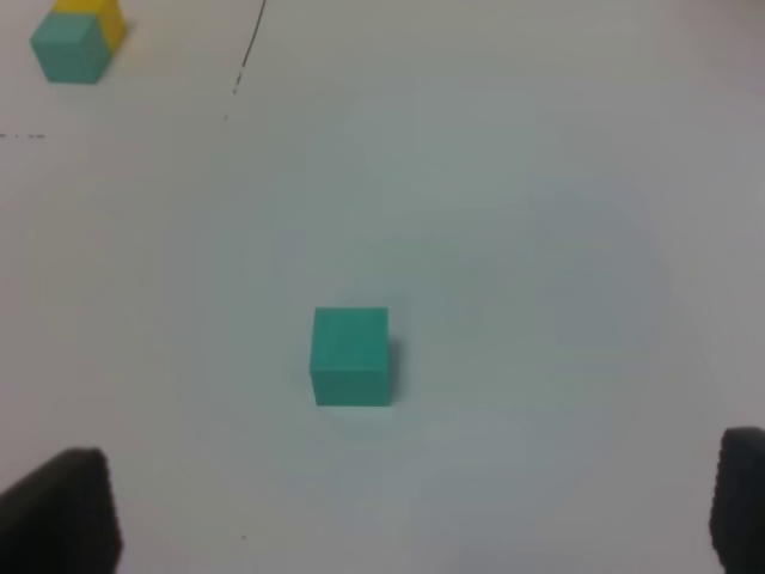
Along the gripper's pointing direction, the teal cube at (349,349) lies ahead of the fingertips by 9.4 inches.
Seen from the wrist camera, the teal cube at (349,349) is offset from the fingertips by 0.5 inches to the left.
